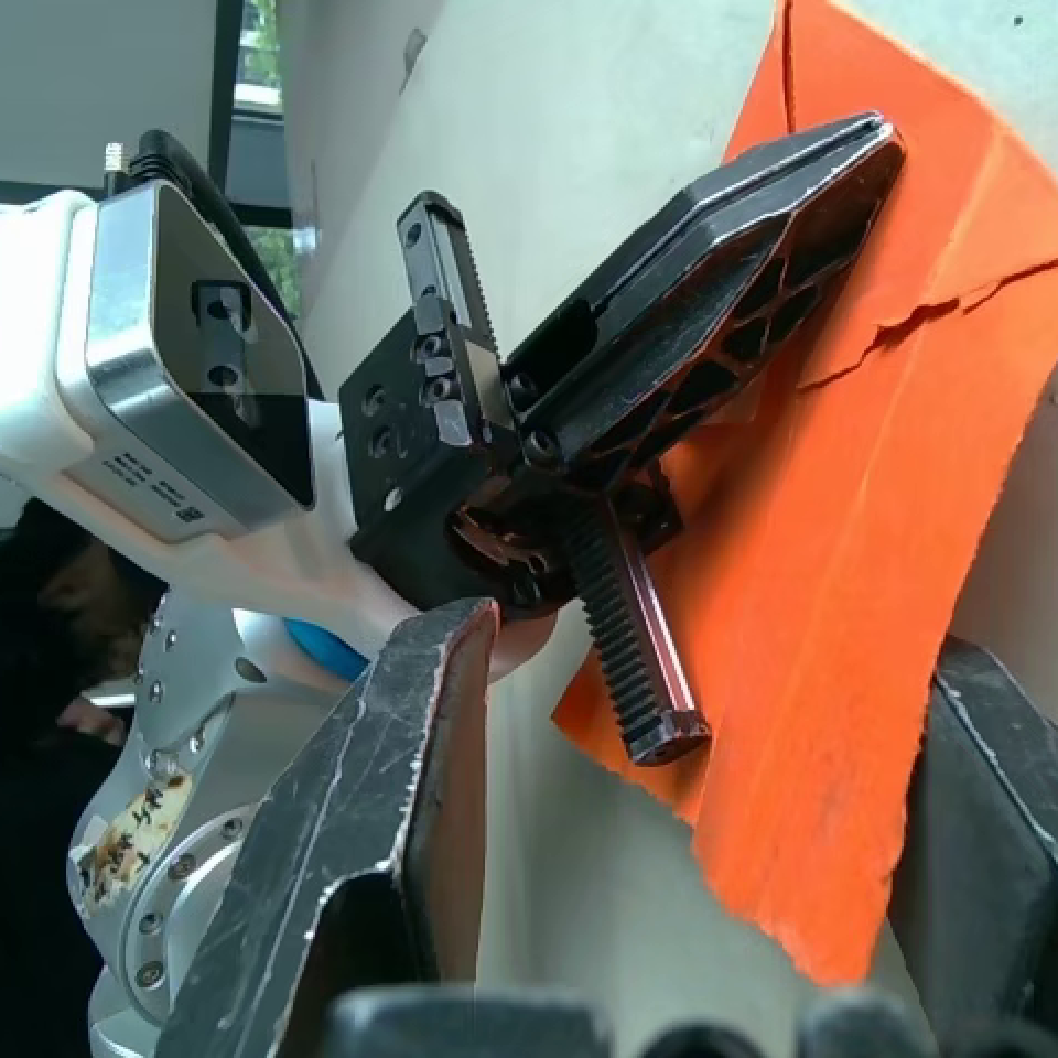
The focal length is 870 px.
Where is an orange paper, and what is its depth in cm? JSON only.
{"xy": [838, 508], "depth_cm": 9.7}
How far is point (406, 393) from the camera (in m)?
0.14
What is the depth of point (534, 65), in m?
0.25
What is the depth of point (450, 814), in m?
0.07
